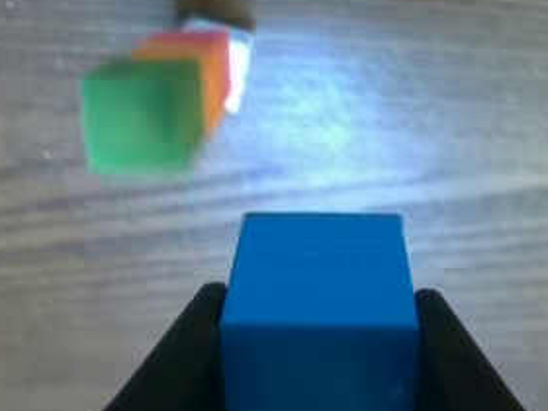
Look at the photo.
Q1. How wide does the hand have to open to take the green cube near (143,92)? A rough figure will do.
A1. 31 mm

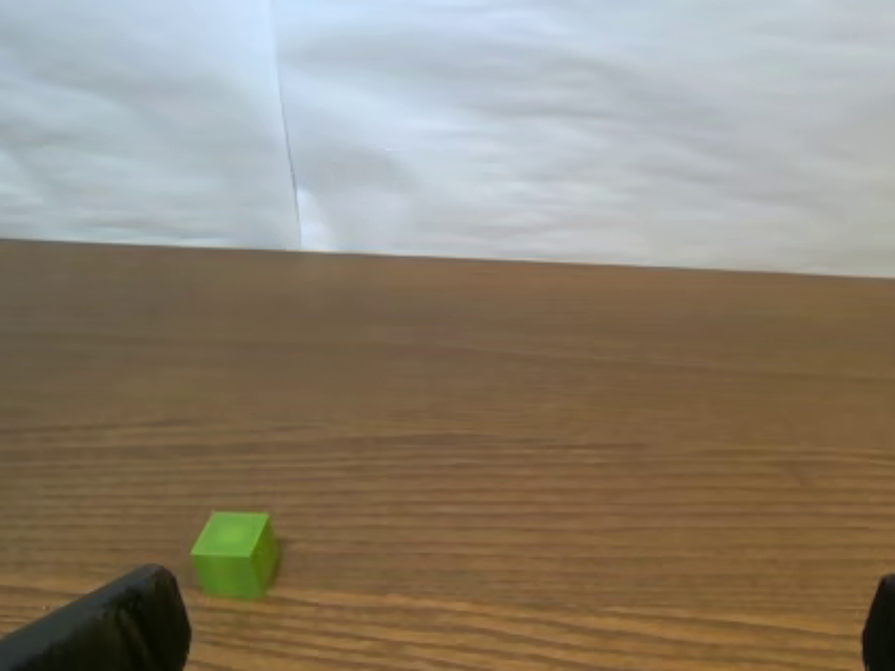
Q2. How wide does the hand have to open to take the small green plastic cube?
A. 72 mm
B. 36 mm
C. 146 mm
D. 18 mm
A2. B. 36 mm

